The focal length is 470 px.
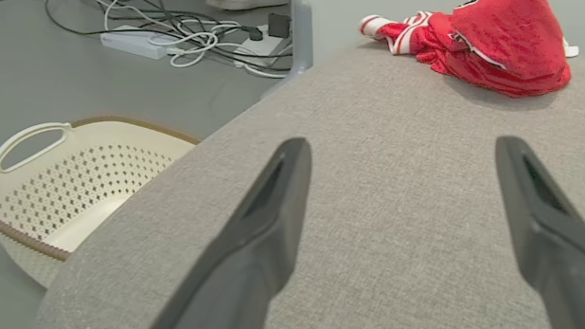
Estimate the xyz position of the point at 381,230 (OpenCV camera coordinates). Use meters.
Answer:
(0.050, 0.038, 0.269)

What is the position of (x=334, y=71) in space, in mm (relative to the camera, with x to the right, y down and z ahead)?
(39, -87, 449)

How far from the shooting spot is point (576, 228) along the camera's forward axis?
0.071 metres

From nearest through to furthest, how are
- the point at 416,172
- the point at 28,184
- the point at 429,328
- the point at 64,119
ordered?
the point at 429,328 → the point at 416,172 → the point at 28,184 → the point at 64,119

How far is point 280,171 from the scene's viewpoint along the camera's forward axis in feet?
0.319

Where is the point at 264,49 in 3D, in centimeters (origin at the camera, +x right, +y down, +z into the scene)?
(-7.8, -31.4, 133.4)

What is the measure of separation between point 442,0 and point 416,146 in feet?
1.858

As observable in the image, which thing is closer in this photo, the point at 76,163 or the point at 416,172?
the point at 416,172

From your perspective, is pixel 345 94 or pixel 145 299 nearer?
pixel 145 299

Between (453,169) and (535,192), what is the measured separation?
0.227 m

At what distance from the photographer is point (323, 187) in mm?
304

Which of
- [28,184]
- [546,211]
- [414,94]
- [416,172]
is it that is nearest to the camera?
[546,211]

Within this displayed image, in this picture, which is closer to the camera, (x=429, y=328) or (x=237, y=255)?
(x=237, y=255)

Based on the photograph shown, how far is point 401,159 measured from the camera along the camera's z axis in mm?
314

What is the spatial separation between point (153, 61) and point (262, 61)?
0.917 ft

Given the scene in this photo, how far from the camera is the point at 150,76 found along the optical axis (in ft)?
4.158

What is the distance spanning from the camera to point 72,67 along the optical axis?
1332 millimetres

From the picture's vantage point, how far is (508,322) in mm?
216

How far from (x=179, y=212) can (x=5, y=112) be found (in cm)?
103.2

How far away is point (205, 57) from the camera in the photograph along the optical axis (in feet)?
4.407

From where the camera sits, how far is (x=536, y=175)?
0.274 feet

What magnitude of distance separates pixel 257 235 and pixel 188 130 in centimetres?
99.8

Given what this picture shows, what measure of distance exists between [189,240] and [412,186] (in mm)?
130
